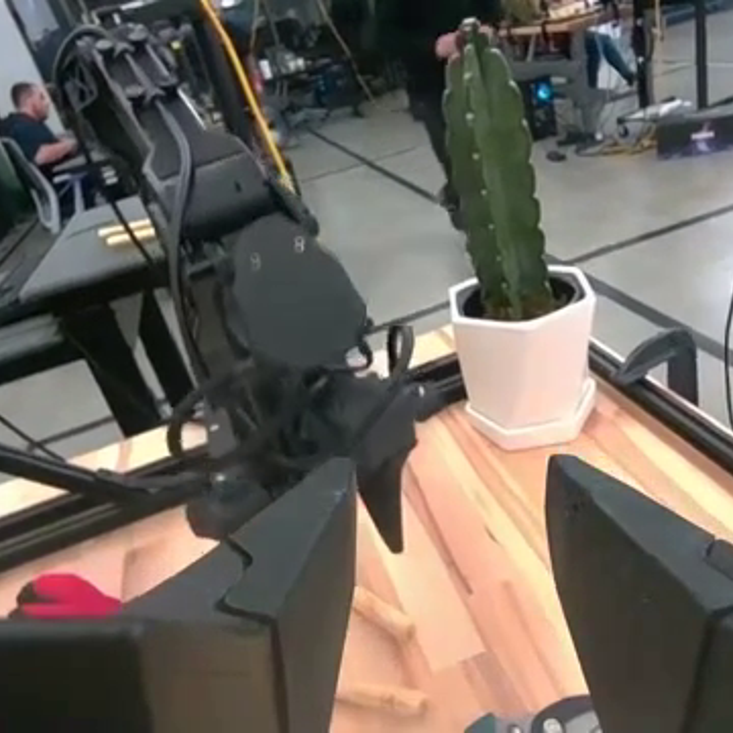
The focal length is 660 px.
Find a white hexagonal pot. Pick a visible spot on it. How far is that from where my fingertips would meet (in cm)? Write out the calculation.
Where the fingertips would meet: at (457, 482), depth ≈ 10.9 cm
White hexagonal pot: at (524, 359), depth ≈ 58.4 cm
Forward = object depth - fingertip depth = 58.4 - 10.9 = 47.5 cm
Right of the fingertips ≈ 10.5 cm
Down from the fingertips ≈ -2.8 cm
Distance = sqrt(forward^2 + right^2 + down^2) = sqrt(47.5^2 + 10.5^2 + (-2.8)^2) = 48.7 cm
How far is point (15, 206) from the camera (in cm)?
536.7
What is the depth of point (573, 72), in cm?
510.7
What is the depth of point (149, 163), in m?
0.41
